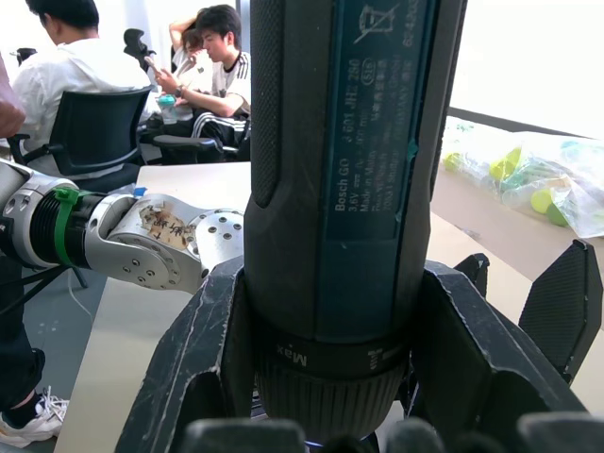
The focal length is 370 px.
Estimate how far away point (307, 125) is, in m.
0.057
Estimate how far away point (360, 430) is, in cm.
8.2
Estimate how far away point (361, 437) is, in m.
0.083
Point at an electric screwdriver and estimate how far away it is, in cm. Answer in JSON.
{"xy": [351, 75], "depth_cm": 5.4}
